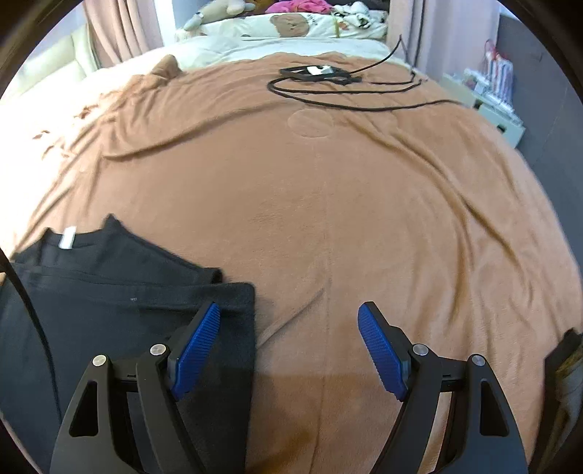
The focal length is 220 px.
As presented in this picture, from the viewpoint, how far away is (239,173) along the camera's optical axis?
218 mm

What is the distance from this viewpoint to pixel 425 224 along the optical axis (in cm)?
17.3

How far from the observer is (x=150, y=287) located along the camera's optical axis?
14.6 centimetres

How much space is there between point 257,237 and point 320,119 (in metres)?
0.19

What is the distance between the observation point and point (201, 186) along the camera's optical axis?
0.21m

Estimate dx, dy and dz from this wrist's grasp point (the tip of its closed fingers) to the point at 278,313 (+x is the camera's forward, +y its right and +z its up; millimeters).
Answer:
(11, -8, -7)

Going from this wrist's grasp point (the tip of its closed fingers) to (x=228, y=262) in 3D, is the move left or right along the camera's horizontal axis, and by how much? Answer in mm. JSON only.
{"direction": "left", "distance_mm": 45}

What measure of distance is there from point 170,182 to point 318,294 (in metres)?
0.19

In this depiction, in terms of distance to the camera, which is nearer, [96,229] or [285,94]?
[96,229]

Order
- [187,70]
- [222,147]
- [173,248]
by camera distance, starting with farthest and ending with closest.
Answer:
[187,70] > [222,147] > [173,248]

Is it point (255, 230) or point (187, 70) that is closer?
point (255, 230)

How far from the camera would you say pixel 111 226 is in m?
0.19

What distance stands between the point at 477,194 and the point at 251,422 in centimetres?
28.9

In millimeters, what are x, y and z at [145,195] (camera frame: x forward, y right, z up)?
(217, -158, 52)

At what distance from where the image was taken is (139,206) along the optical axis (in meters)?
0.21

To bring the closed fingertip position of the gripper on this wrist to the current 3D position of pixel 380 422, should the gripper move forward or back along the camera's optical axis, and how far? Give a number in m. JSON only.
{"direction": "back", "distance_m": 0.038}

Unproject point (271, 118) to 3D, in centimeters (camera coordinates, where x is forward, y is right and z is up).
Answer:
(26.7, -2.2, 15.9)

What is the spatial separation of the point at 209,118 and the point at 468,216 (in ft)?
1.13

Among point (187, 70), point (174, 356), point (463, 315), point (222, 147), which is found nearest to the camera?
point (174, 356)

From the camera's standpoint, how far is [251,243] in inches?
6.77

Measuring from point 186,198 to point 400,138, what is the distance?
249 millimetres

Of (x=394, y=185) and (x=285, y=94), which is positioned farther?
(x=285, y=94)

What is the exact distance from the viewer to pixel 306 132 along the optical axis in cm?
24.6

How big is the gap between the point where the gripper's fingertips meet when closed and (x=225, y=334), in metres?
0.04

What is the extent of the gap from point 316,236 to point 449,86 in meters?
1.27

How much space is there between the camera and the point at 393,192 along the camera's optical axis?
193 mm

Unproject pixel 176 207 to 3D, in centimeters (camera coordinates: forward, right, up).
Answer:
(20.1, -10.6, 3.4)
